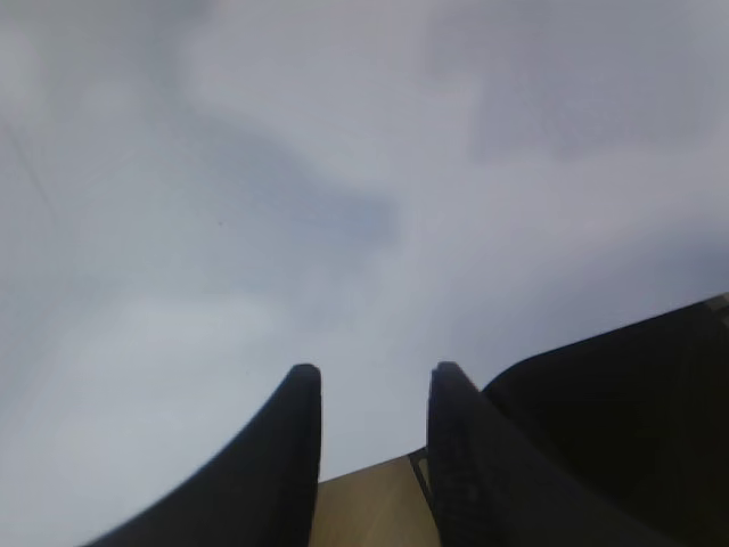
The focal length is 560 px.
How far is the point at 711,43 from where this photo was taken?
20.8cm

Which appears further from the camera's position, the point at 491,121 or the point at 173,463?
the point at 173,463

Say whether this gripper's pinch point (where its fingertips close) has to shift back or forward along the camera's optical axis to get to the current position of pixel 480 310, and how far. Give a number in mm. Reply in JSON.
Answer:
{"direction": "forward", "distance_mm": 111}

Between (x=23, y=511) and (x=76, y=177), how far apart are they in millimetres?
155

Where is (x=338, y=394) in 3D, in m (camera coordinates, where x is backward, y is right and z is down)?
(-0.240, -0.011, 0.060)

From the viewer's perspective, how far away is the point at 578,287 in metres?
0.23

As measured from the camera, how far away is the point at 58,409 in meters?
0.24

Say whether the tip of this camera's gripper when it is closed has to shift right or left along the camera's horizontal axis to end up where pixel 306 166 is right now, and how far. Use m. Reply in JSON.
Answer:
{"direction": "left", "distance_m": 0.026}

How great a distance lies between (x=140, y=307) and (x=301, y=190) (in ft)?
0.27

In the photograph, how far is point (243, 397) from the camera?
241 mm

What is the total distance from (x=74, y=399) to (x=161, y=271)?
2.75 inches

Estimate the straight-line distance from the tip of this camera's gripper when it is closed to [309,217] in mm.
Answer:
119

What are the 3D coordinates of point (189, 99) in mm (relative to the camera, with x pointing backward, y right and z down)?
(-216, -67, -60)

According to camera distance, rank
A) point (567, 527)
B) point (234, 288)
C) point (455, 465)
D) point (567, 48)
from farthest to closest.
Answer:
point (234, 288)
point (567, 48)
point (455, 465)
point (567, 527)

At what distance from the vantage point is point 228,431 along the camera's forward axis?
244mm

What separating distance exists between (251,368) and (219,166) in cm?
8.5

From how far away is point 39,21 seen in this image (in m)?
0.21

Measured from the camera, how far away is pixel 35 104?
0.714 feet

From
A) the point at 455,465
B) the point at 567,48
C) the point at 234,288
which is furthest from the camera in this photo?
the point at 234,288

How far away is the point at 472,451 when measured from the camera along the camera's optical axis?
8.5 centimetres

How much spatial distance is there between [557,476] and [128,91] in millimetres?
203

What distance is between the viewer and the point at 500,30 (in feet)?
0.69

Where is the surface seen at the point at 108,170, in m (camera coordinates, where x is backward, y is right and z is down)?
(-0.222, -0.101, -0.033)

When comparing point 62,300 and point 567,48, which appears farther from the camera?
point 62,300

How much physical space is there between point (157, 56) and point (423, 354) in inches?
6.19

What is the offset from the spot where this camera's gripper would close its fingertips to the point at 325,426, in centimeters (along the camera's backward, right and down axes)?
(-12.3, -2.0, 3.9)
